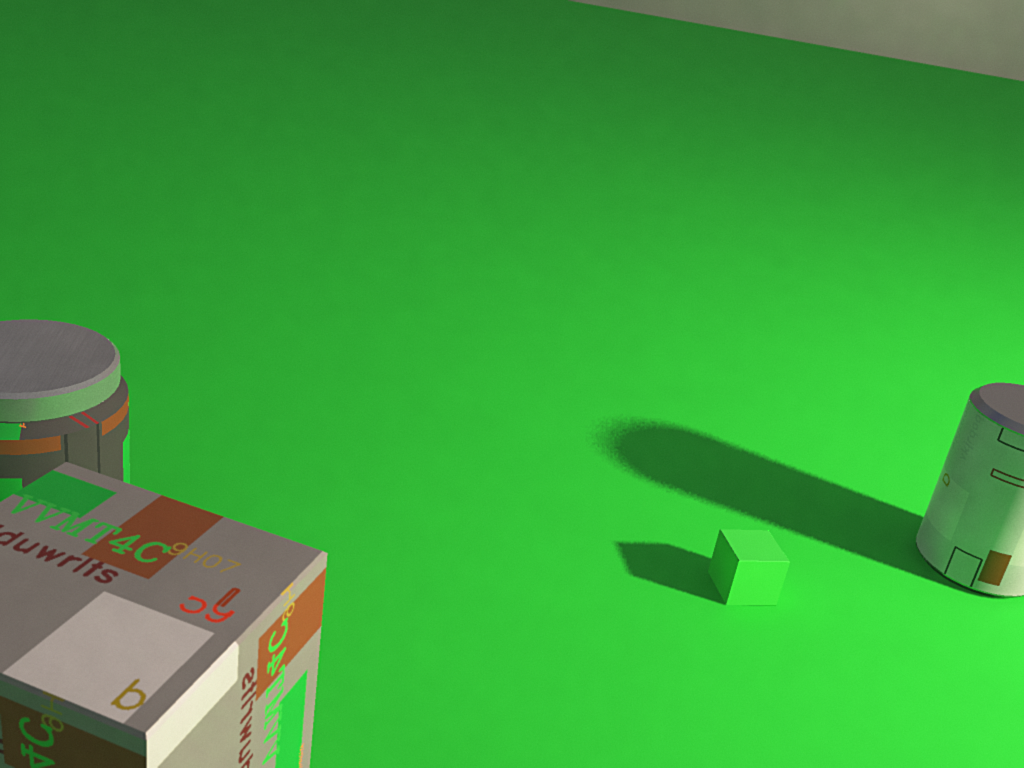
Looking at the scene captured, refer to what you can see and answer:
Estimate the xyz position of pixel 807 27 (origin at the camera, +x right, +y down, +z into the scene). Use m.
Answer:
(0.949, -1.145, 3.361)

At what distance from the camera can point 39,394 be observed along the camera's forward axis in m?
0.45

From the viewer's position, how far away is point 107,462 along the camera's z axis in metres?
0.49

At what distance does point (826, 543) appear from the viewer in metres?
0.65

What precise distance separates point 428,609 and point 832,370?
0.50 meters

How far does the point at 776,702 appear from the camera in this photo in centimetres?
50.8

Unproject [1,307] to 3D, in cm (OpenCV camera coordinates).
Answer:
(-37.8, -5.7, 77.4)

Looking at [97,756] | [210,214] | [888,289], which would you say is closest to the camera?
[97,756]

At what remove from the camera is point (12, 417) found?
448mm

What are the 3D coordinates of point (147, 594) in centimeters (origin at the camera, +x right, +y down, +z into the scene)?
(-7.3, 4.2, 21.0)

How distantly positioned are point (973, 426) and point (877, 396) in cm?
26.7

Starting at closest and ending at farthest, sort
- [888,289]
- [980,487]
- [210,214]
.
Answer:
[980,487]
[210,214]
[888,289]

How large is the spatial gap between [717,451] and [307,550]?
53.8 cm

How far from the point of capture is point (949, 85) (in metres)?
2.90

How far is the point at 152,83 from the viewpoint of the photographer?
1500 mm

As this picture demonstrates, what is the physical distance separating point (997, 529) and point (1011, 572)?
30 mm

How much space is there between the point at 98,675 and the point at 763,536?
0.45 metres

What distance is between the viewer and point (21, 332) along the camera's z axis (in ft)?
1.63

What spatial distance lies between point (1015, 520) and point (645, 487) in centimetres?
21.6

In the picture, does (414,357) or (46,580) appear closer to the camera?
(46,580)

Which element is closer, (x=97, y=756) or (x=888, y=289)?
(x=97, y=756)

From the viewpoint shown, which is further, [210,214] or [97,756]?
[210,214]

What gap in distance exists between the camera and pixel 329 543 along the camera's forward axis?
571 mm
